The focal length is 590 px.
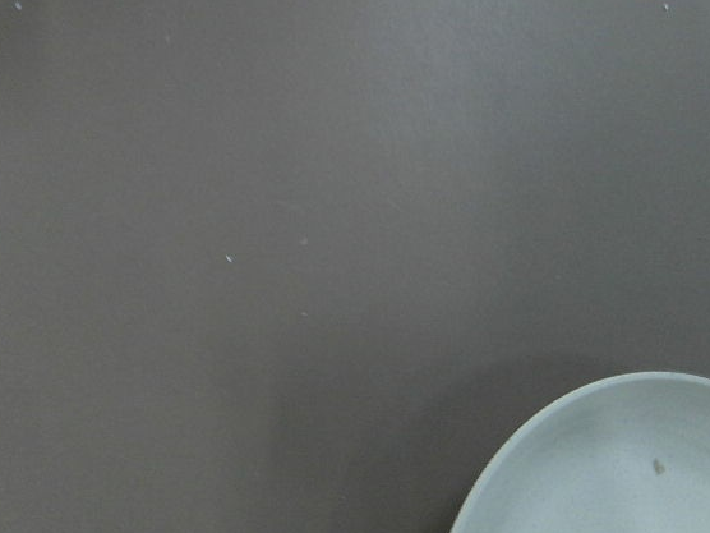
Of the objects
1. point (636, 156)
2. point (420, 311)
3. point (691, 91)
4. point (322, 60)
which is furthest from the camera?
point (691, 91)

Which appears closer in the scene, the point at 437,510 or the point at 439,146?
the point at 437,510

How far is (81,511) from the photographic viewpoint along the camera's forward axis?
191 mm

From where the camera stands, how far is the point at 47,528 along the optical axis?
0.188m

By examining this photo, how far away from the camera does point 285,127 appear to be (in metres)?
0.251

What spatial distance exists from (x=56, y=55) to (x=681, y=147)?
29.5 cm

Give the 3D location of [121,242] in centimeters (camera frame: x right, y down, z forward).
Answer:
(-8.7, -0.9, 22.0)

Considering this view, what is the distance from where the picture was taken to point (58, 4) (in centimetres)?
24.3

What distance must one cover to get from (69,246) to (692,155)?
0.294m

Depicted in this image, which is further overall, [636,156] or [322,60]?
[636,156]

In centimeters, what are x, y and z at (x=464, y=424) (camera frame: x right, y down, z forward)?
(4.2, 6.1, 23.2)

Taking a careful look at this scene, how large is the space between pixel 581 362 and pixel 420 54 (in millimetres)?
157

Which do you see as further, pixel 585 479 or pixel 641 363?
pixel 641 363

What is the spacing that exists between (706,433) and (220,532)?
0.192 metres

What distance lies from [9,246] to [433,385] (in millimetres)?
164

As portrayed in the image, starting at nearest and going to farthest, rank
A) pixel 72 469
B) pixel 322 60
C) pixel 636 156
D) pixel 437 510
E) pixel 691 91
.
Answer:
pixel 72 469 < pixel 437 510 < pixel 322 60 < pixel 636 156 < pixel 691 91

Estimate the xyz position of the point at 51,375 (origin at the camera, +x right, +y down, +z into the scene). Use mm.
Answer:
(-103, 37, 201)

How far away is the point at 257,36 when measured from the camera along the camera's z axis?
0.261 m

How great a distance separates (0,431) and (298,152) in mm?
148

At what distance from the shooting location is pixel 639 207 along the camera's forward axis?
285mm

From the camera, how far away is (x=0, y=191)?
21.5cm

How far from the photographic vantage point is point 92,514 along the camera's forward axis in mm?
192

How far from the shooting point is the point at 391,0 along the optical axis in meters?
0.285
